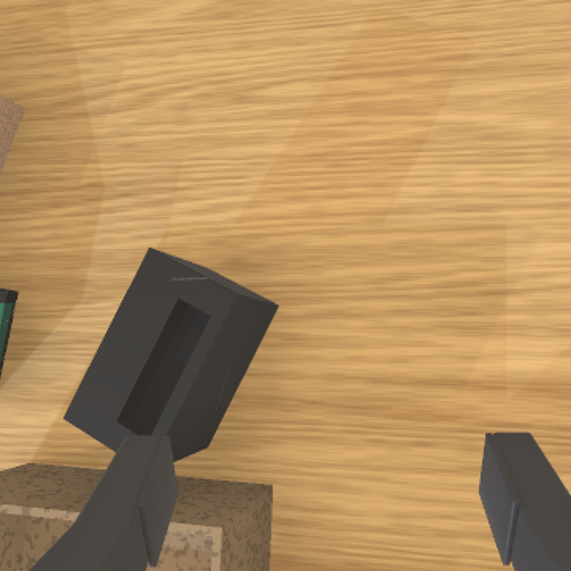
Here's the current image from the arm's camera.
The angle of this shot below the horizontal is 74°.
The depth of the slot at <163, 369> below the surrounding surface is 1.2 cm.
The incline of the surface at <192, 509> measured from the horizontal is 90°.
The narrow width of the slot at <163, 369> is 1.4 cm.
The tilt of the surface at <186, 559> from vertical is 90°.
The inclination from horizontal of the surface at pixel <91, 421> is 0°.
